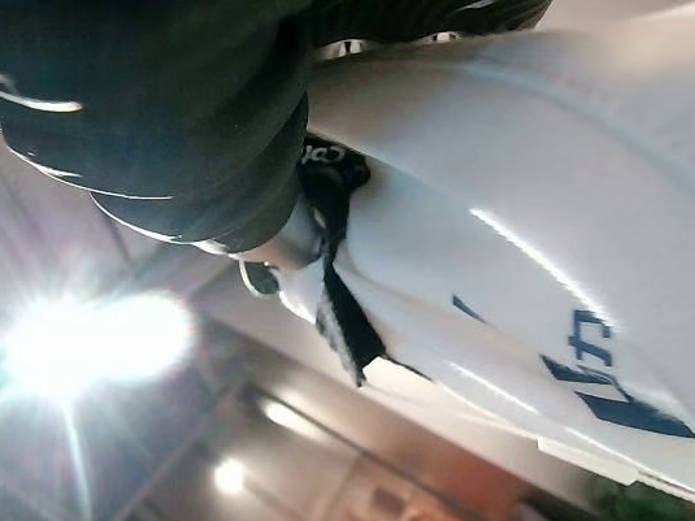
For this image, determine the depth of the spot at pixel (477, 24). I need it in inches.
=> About 3.0 in from the camera.
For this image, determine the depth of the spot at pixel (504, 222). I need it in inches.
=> About 2.2 in from the camera.
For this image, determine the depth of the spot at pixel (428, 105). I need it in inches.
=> About 2.6 in from the camera.
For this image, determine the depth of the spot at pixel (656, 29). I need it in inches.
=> About 2.4 in from the camera.
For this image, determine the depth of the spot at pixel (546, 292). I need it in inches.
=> About 2.5 in from the camera.
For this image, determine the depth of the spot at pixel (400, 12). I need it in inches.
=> About 2.8 in from the camera.
